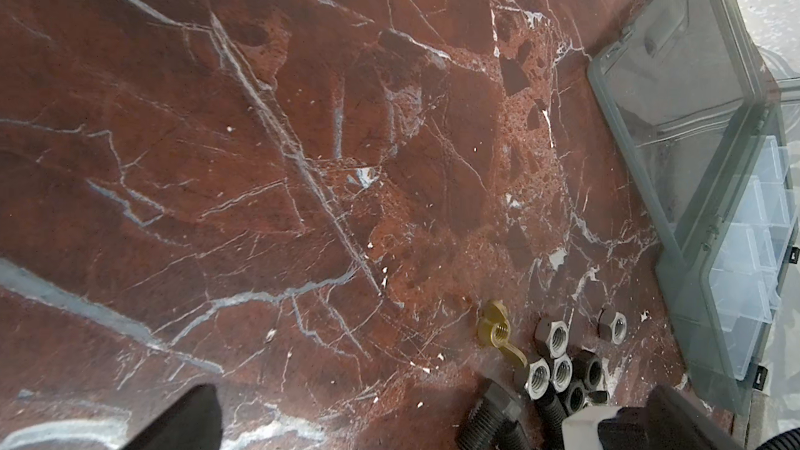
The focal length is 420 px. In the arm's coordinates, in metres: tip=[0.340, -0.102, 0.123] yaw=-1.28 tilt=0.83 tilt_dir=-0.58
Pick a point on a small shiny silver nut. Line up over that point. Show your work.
Small shiny silver nut: pixel (549, 330)
Going straight down, the gripper lands at: (260, 304)
Error right in the image ≈ 0.198 m
Error up in the image ≈ -0.050 m
Image right, in the arm's axes = (cos(yaw), sin(yaw)) = (cos(-1.28), sin(-1.28)) = (0.287, -0.958)
Image up, in the arm's axes = (-sin(yaw), cos(yaw)) = (0.958, 0.287)
Move = error right · image right + error up · image up = 0.198 · (0.287, -0.958) + (-0.050) · (0.958, 0.287) = (0.009, -0.204) m
New position = tip + move = (0.340, -0.102) + (0.009, -0.204) = (0.349, -0.306) m
Length of the move = √(0.009² + (-0.204)²) = 0.204 m
Lined up already (within 0.02 m)? 0.204 ≥ 0.02, so no
